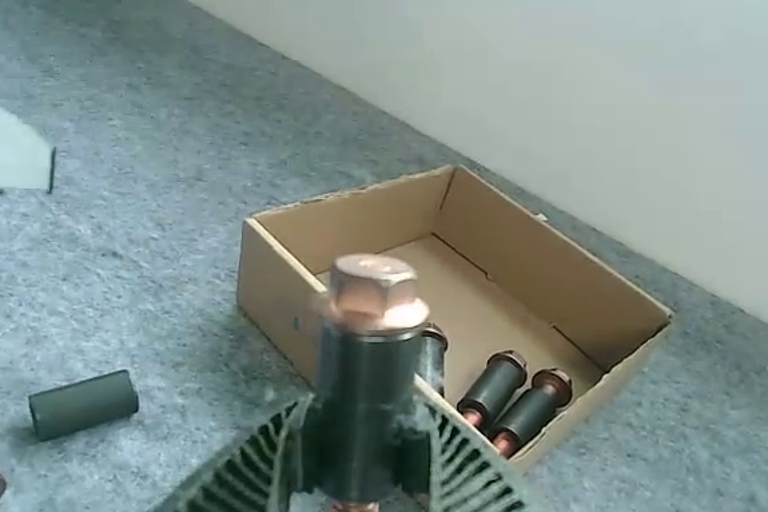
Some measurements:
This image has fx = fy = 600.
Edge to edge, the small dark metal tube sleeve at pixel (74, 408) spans 17 mm.
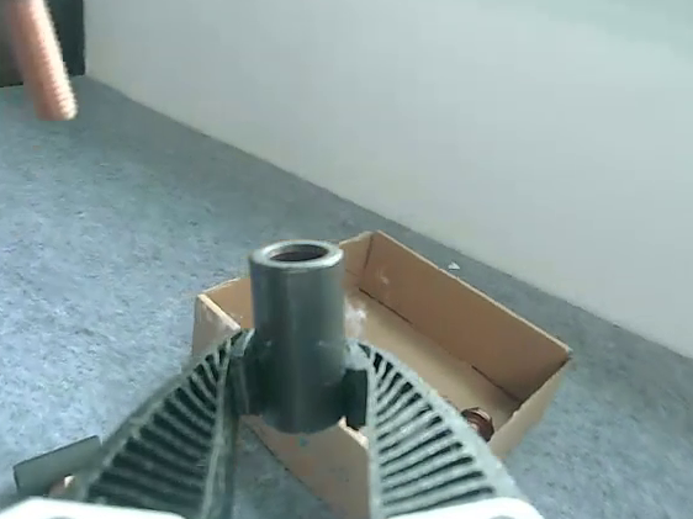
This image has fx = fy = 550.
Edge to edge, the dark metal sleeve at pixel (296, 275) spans 18 mm.
